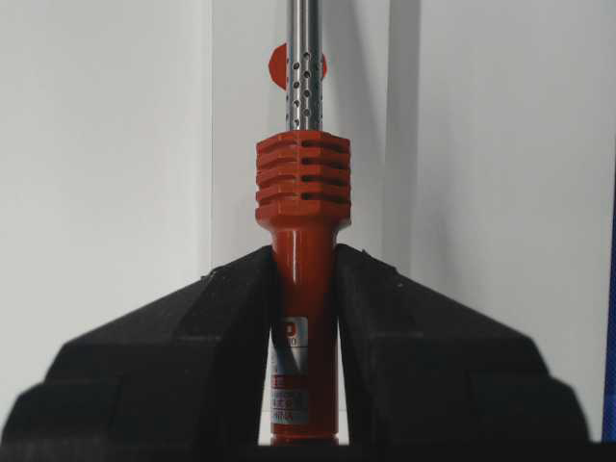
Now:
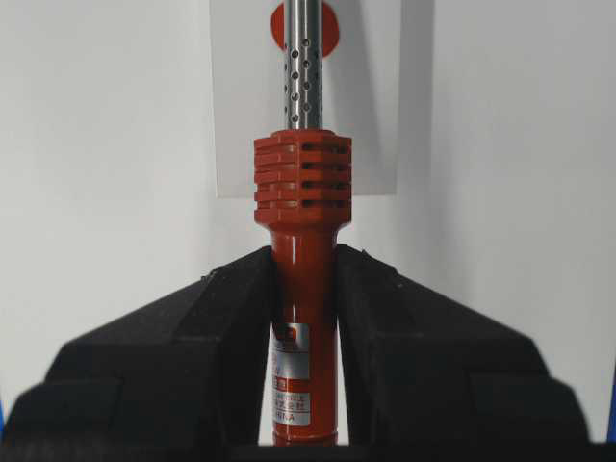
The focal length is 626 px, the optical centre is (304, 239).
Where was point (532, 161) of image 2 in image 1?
hidden
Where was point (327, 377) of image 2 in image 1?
moved
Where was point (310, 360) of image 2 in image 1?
moved
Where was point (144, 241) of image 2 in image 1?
hidden
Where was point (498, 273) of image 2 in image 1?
out of view
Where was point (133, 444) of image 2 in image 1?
on the gripper
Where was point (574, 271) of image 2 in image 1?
out of view
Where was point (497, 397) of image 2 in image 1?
on the gripper
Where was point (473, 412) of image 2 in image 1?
on the gripper
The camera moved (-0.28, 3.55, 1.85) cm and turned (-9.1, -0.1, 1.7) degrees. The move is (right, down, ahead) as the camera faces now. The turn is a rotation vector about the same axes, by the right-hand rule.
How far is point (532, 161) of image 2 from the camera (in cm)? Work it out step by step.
In image 1: hidden, so can't triangulate
Depth ~ 20.6 cm
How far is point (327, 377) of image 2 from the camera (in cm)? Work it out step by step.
In image 1: it moved, so can't triangulate
Depth ~ 15.2 cm
